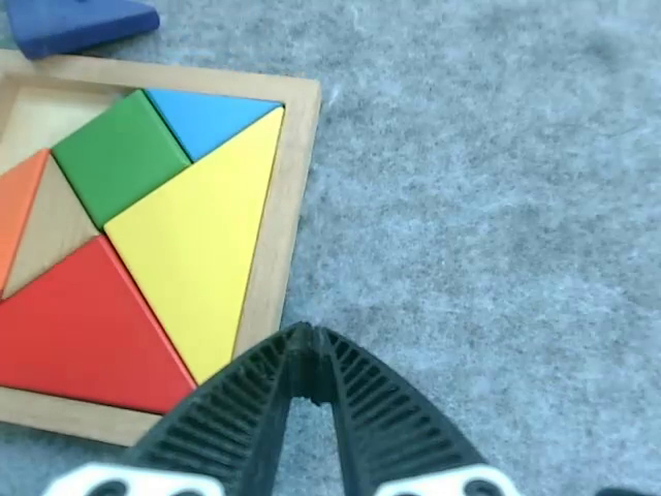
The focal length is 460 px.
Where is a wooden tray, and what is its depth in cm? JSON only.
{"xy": [284, 197], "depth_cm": 14.3}
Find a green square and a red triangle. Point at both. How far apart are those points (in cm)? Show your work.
Green square: pixel (119, 155), depth ≈ 14.8 cm
Red triangle: pixel (77, 331), depth ≈ 13.5 cm
Gap in the image plane ≈ 5.4 cm
Depth gap = 14.8 − 13.5 = 1.3 cm
Total distance = √(gap in the image plane² + depth gap²) = √(5.4² + 1.3²) = 5.6 cm
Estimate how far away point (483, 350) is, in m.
0.136
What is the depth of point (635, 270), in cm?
13.8
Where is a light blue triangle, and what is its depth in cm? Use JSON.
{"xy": [208, 116], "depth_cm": 15.1}
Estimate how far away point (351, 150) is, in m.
0.153
